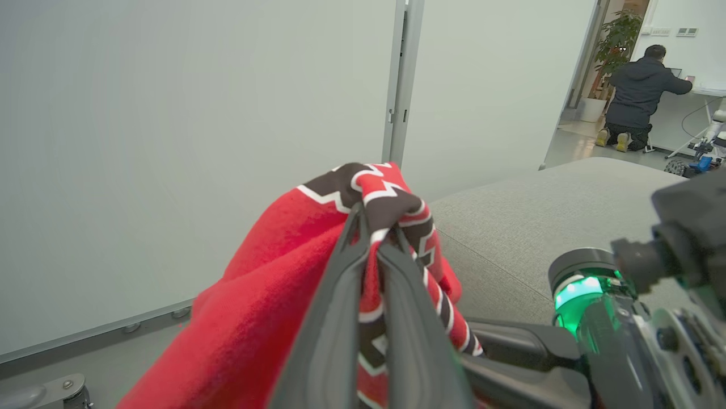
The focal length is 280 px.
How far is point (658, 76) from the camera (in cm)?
252.4
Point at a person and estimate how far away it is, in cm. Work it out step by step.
Location: (640, 96)
Edges: (600, 146), (663, 66)
Apparent size = sqrt((663 - 600)**2 + (146 - 66)**2) = 102 px
True size ~ 99.7 cm
Depth = focal length * true size / apparent size = 280 * 99.7 / 102 = 273.7 cm
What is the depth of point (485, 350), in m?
0.122
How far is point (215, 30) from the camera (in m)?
0.464
